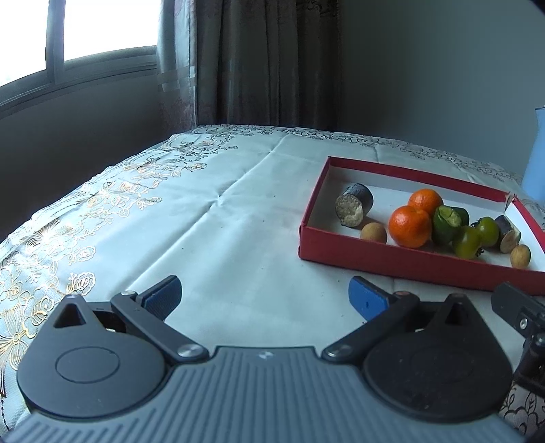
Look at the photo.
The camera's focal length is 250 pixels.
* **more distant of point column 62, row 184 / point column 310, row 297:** Point column 62, row 184.
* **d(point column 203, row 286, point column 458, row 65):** 127 centimetres.
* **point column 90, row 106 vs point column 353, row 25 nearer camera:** Point column 90, row 106.
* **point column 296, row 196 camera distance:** 31 centimetres.
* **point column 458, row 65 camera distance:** 72 centimetres.
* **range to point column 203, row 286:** 19 centimetres.
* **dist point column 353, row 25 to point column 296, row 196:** 122 centimetres.
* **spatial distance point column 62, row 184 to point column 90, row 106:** 27 centimetres.
